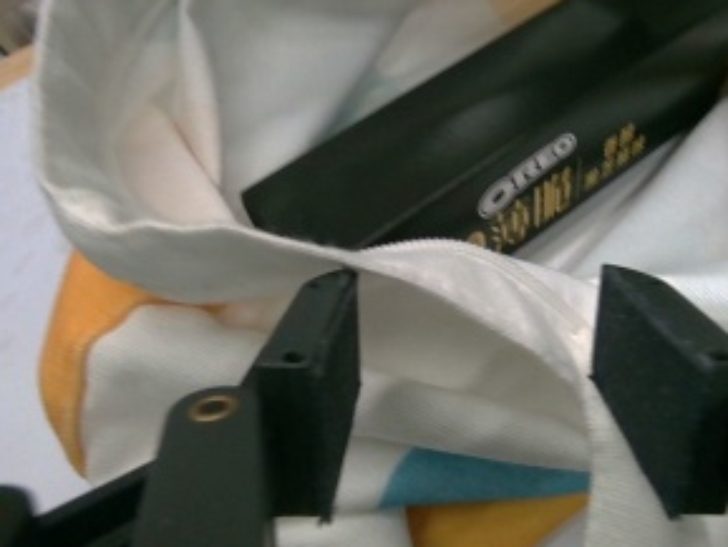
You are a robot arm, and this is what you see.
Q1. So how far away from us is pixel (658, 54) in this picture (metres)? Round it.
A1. About 0.17 metres

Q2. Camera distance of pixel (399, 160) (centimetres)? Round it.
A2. About 17 centimetres

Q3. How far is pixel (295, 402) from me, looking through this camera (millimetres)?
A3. About 72 millimetres

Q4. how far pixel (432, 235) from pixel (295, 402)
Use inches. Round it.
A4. About 4 inches

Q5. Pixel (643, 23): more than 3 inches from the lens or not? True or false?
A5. True

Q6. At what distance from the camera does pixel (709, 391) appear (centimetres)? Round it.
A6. About 6 centimetres

